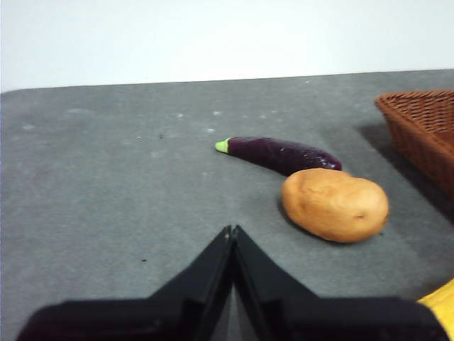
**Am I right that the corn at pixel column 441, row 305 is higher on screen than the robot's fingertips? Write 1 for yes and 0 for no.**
0

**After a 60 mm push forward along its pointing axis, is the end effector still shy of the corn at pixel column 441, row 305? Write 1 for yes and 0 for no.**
0

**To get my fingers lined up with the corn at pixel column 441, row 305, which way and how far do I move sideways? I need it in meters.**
right 0.130 m

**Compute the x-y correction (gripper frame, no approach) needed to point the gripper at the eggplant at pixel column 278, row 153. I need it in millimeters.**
right 55 mm; down 44 mm

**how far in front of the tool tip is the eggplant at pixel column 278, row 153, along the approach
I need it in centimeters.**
25.5 cm

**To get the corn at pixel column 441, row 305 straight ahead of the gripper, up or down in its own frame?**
down

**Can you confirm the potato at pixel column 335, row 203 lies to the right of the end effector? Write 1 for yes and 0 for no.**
1

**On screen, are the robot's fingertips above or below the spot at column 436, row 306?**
above

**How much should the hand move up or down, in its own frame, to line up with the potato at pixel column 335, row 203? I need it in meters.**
down 0.048 m

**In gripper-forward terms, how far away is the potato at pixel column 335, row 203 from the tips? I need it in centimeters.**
12.9 cm

